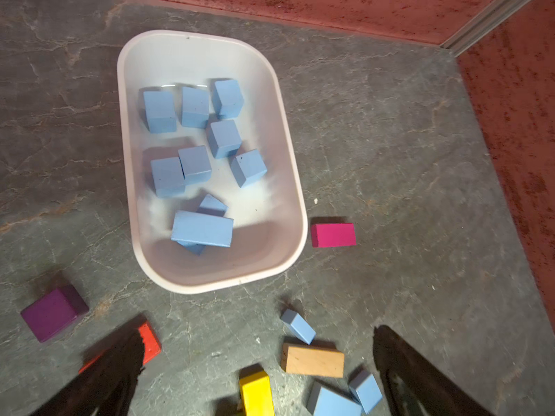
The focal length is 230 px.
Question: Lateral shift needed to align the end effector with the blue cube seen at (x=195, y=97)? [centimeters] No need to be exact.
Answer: 7 centimeters left

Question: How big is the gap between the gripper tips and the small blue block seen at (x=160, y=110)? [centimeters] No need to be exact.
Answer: 24 centimeters

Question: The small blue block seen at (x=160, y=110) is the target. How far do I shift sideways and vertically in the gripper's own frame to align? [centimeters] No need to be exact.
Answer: 11 centimeters left, then 6 centimeters up

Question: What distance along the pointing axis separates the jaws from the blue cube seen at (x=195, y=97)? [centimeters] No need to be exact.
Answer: 23 centimeters

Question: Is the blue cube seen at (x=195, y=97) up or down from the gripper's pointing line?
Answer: up

